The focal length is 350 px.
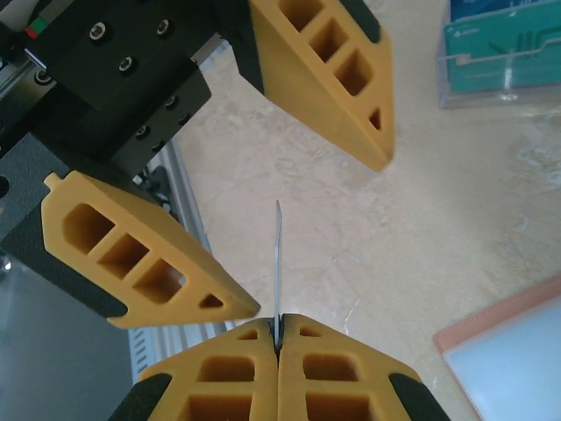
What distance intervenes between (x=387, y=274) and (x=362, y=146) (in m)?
0.209

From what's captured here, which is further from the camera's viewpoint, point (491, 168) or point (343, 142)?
point (491, 168)

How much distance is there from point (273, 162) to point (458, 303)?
261mm

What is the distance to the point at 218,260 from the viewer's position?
0.414 m

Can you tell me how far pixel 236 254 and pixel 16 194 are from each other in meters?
0.323

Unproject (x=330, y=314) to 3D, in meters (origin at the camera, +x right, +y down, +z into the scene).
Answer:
(0.047, 0.094, 0.307)

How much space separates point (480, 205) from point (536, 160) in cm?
5.3

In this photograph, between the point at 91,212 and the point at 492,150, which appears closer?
the point at 91,212

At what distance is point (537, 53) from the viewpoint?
0.272 m

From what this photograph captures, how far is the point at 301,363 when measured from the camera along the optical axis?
0.067 metres

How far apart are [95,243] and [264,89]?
87mm

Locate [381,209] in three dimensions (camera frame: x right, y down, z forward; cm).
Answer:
(9.7, 0.1, 32.3)

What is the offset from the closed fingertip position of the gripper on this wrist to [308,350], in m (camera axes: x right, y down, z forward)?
(0.006, -0.004, -0.022)

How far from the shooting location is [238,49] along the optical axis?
0.422 ft

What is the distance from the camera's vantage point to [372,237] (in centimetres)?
31.6

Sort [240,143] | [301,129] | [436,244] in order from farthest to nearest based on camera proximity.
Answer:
[240,143]
[301,129]
[436,244]

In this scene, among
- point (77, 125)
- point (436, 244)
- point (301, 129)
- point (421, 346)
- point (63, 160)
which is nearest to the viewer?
point (63, 160)

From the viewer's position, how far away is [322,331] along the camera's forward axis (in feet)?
0.265

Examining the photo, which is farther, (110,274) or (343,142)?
(343,142)

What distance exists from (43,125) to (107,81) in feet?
0.089

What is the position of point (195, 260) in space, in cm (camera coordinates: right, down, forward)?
(-2.3, 1.5, 9.7)

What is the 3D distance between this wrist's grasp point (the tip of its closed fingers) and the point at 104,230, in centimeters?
5.6

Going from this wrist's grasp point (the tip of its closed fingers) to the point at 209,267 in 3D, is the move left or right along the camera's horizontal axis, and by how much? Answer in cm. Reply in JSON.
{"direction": "left", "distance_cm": 2.1}

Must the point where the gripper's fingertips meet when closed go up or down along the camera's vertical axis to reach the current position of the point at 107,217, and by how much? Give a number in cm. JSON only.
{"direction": "up", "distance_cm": 3.2}

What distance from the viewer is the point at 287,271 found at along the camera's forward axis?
13.86 inches

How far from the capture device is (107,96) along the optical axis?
0.336ft

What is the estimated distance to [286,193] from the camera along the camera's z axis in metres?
0.399
